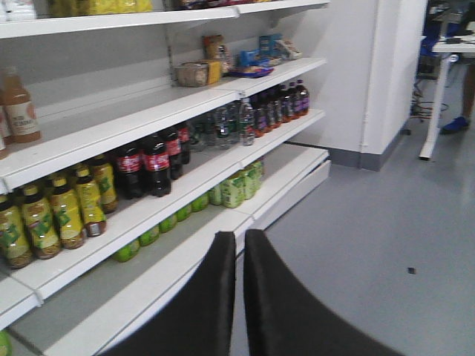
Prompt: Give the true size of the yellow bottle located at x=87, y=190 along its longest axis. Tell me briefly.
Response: It comes to about 7.8in.

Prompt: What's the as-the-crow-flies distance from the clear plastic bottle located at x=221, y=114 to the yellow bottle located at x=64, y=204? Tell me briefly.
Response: Approximately 32.7in.

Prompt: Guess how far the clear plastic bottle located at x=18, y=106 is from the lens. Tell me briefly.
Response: 36.8in.

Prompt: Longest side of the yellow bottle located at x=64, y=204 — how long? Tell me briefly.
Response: Around 8.0in, longest side.

